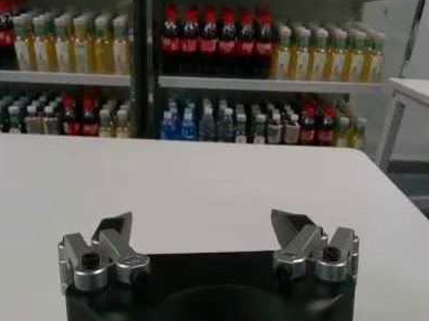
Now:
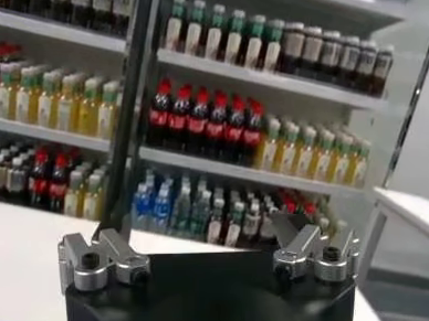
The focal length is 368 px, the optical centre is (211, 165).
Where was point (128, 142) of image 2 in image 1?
[146, 74]
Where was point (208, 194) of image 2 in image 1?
[230, 111]
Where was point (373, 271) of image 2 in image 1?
[395, 163]
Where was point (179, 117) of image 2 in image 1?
[191, 40]
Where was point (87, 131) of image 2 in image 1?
[106, 69]
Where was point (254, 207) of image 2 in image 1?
[276, 117]
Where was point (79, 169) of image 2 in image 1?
[106, 107]
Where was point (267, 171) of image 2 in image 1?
[283, 80]
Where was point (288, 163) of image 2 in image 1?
[303, 69]
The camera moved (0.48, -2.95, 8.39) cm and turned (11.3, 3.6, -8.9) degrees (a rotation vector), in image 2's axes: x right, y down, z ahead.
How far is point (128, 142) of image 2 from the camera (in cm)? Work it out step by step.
In image 1: (146, 74)
Lens distortion: small
Without the rotation = (146, 74) rotated by (-11.3, -3.6, 8.9) degrees = (133, 137)
Shift in x = 133 - 128 = 5 px, too small to triangulate
Estimated depth ≈ 125.5 cm
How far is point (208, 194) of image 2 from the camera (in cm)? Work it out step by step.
In image 1: (230, 111)
Lens distortion: small
Without the rotation = (230, 111) rotated by (-11.3, -3.6, 8.9) degrees = (209, 185)
Shift in y = 185 - 194 = -9 px, too small to triangulate
Estimated depth ≈ 141.2 cm
